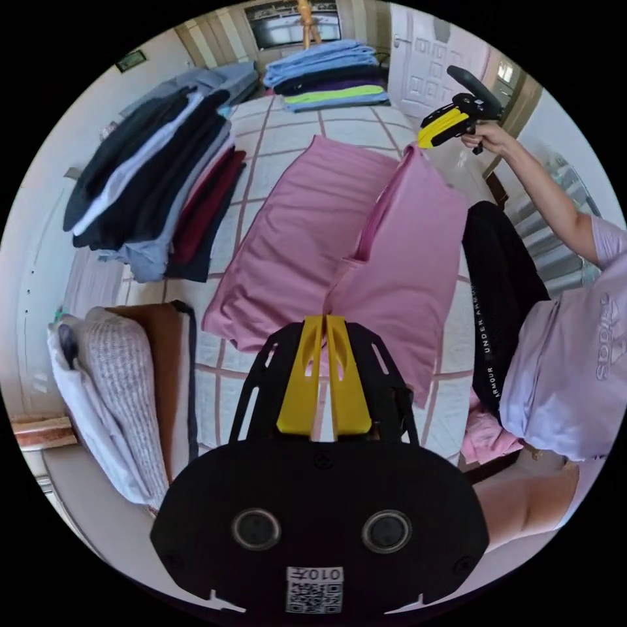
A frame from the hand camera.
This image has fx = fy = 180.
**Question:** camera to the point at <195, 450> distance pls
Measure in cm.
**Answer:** 30.6 cm.

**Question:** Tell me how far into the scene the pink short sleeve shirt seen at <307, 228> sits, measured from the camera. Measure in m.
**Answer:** 0.337 m.

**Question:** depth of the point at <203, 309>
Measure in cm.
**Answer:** 35.1 cm.

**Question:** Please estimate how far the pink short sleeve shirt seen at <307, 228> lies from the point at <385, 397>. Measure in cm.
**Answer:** 34.5 cm.

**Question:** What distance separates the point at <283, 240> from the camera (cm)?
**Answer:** 33.8 cm.

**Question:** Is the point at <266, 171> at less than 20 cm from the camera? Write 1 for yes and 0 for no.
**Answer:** 0

